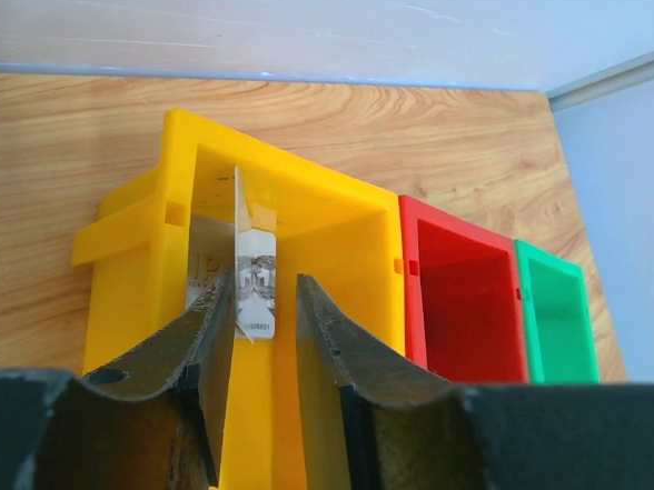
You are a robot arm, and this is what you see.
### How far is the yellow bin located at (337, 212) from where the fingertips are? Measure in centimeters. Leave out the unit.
7.8

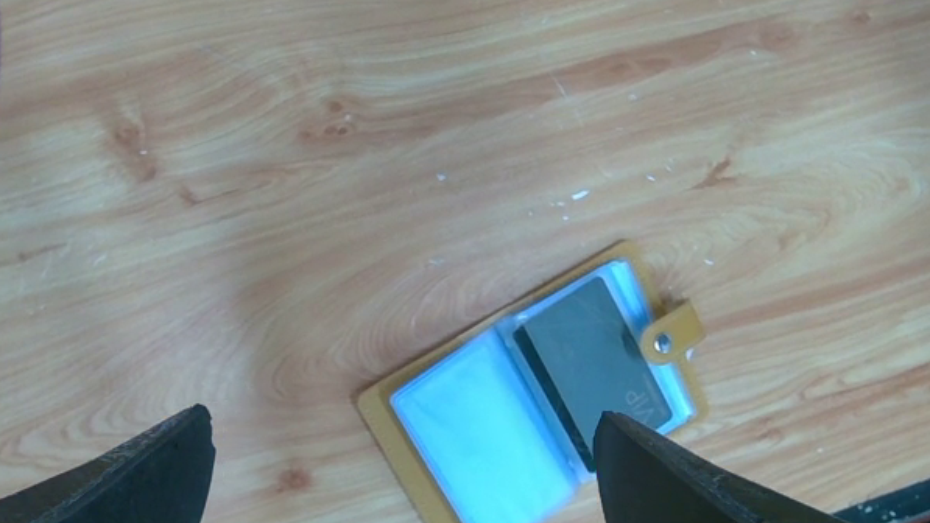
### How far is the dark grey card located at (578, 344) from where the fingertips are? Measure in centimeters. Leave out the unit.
19.9

